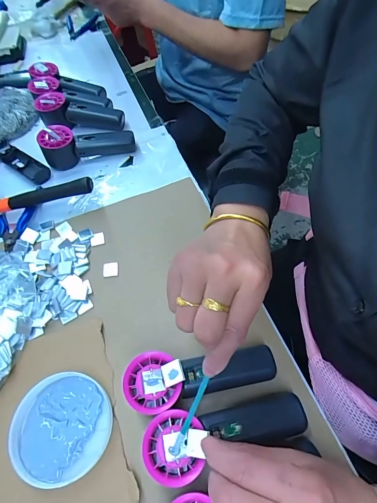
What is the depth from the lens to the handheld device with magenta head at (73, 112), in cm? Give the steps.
Edge pixels: (34, 106), (125, 118)
Actual size across the line of sight ~ 17.2 cm
Size in the image = sqrt((125 - 34)**2 + (118 - 106)**2) = 92 px
Focal length ~ 300 px
Depth = focal length * actual size / size in the image = 300 * 17.2 / 92 = 56.1 cm
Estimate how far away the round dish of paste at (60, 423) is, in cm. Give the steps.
Edge pixels: (60, 372), (60, 488)
Actual size across the line of sight ~ 12.1 cm
Size in the image = 488 - 372 = 116 px
Depth = focal length * actual size / size in the image = 300 * 12.1 / 116 = 31.3 cm
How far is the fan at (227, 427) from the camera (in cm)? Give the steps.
Edge pixels: (144, 463), (296, 395)
Actual size across the line of sight ~ 15.5 cm
Size in the image = sqrt((296 - 144)**2 + (463 - 395)**2) = 167 px
Depth = focal length * actual size / size in the image = 300 * 15.5 / 167 = 27.8 cm
